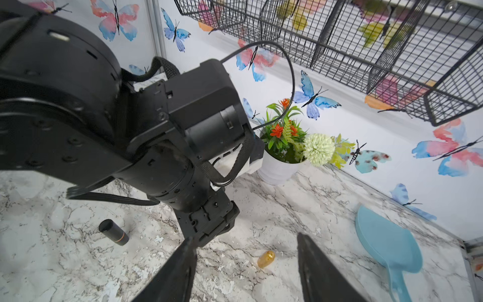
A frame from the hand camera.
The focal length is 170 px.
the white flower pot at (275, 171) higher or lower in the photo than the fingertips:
Higher.
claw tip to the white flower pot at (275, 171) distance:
30.6 cm.
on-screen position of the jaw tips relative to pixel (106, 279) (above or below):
Above.
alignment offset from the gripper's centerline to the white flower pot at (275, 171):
Right: 7.4 cm, down: 12.9 cm.
